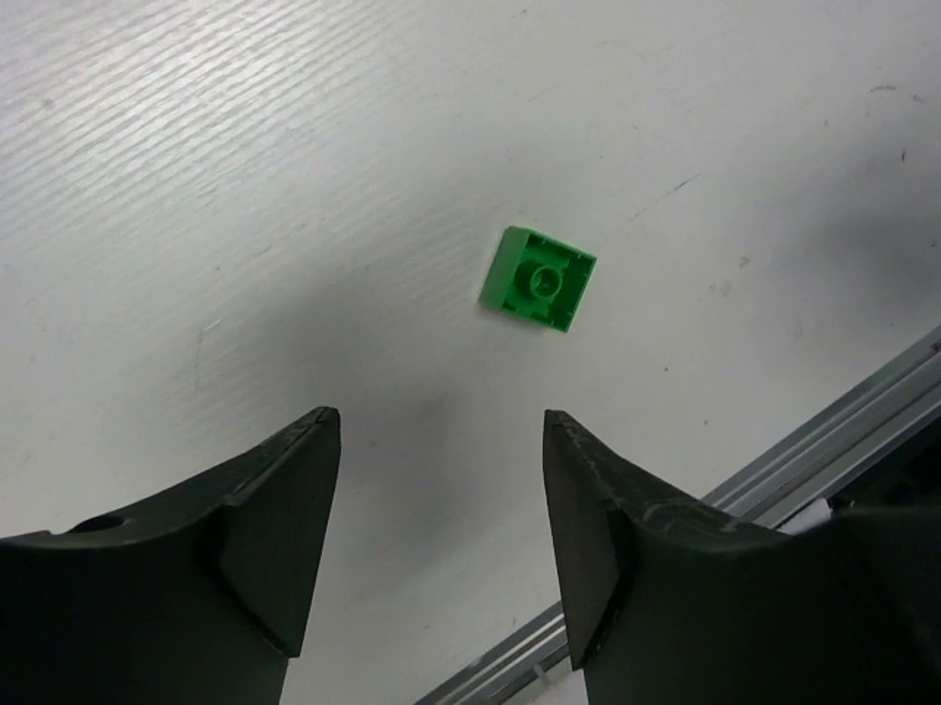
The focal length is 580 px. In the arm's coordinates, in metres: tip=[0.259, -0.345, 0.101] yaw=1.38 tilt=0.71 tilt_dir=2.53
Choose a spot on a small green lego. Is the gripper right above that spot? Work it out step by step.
Small green lego: at (537, 278)
Going straight down, the gripper lands at: (375, 350)
Offset right in the image: about 0.061 m
Offset up in the image: about 0.027 m
Image right, in the arm's axes = (cos(yaw), sin(yaw)) = (cos(1.38), sin(1.38)) = (0.190, 0.982)
Image up, in the arm's axes = (-sin(yaw), cos(yaw)) = (-0.982, 0.190)
Move = offset right * image right + offset up * image up = 0.061 * (0.190, 0.982) + 0.027 * (-0.982, 0.190) = (-0.015, 0.065) m
New position = tip + move = (0.259, -0.345) + (-0.015, 0.065) = (0.244, -0.280) m
Length of the move = sqrt((-0.015)^2 + 0.065^2) = 0.067 m
Lined up (within 0.02 m)? 0.067 >= 0.02, so no
